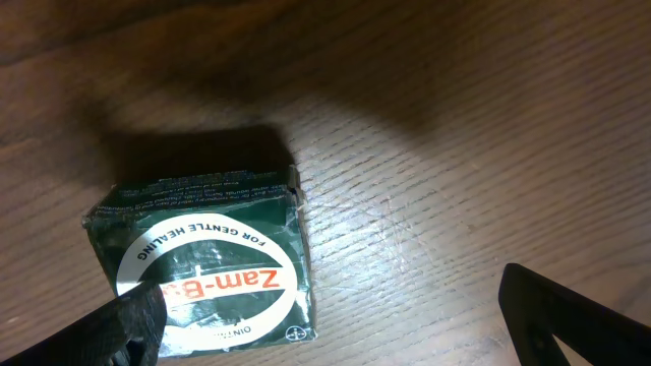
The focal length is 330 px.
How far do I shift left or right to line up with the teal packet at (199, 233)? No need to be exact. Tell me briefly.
From here, 4 cm to the left.

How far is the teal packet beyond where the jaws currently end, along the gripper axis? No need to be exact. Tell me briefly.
1 cm in the pointing direction.

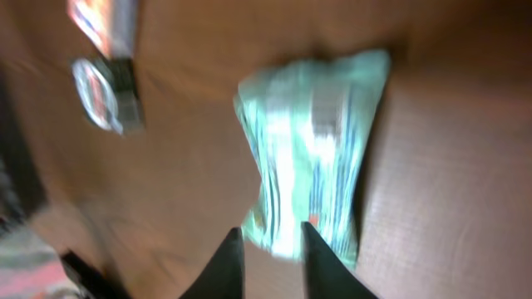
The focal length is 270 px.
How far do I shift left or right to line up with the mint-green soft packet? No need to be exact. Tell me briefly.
From here, 2 cm to the right.

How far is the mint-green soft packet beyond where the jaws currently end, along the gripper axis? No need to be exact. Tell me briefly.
6 cm in the pointing direction.

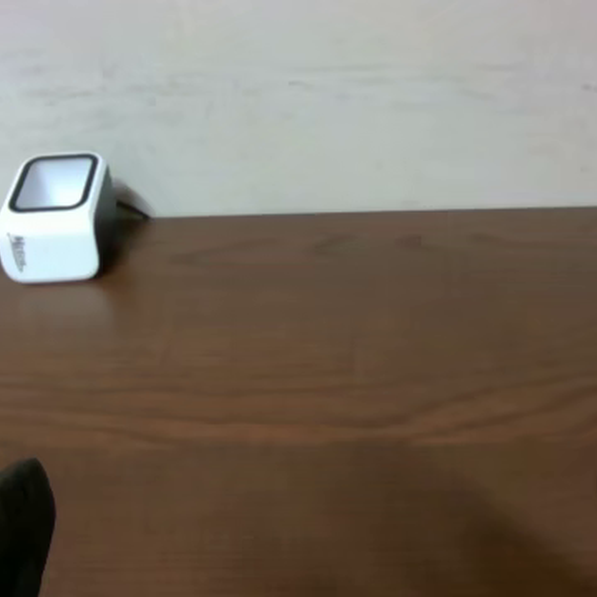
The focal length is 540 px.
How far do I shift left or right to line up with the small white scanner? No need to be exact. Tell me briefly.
From here, 22 cm to the left.

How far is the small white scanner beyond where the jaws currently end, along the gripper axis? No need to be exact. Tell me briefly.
38 cm in the pointing direction.

